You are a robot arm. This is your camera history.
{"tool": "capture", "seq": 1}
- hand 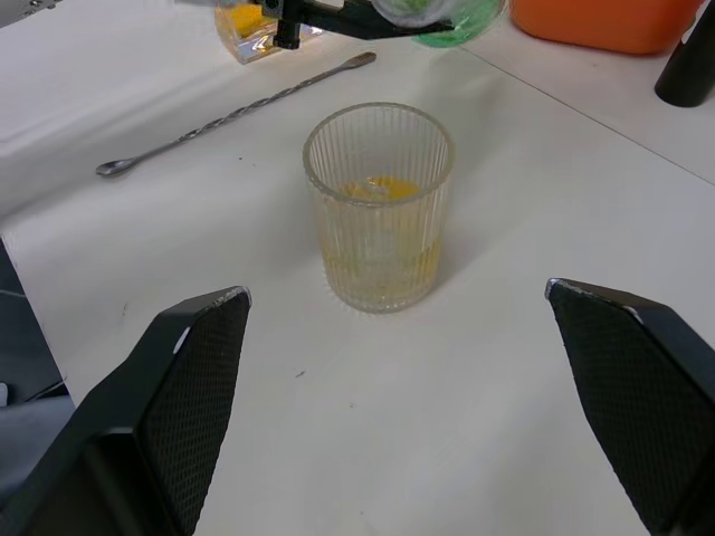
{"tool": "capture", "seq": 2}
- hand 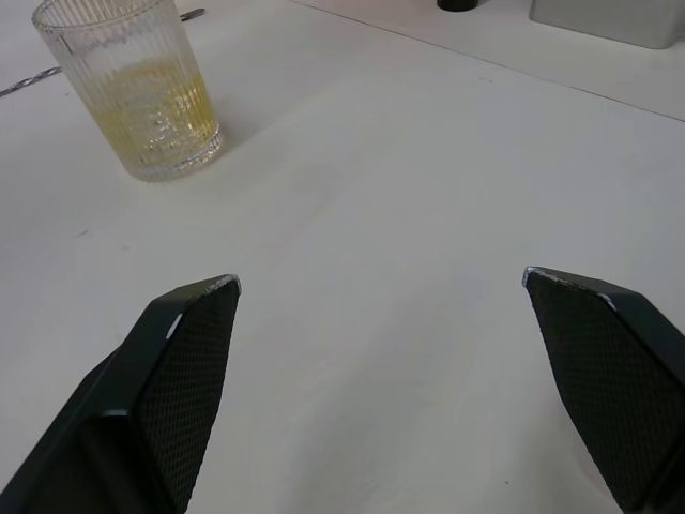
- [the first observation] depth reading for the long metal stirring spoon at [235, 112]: 36.0 cm
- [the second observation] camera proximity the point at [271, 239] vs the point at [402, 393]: The point at [402, 393]
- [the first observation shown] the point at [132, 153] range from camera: 34.0 cm
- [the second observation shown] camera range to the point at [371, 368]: 16.7 cm
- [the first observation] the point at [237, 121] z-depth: 35.7 cm
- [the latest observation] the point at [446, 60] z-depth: 32.4 cm
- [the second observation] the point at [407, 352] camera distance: 16.9 cm
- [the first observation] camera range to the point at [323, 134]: 21.2 cm
